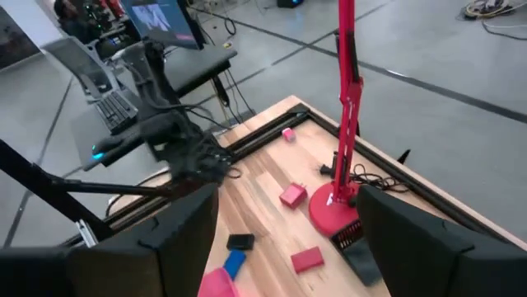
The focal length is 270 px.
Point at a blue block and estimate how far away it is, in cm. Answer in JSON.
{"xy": [235, 260], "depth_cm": 59.5}
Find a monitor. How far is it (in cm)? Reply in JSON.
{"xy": [165, 25], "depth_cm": 104.2}
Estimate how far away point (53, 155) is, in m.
3.257
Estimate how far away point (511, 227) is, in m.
1.264
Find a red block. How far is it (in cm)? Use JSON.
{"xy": [308, 259], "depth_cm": 54.6}
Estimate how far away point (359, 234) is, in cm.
54.9
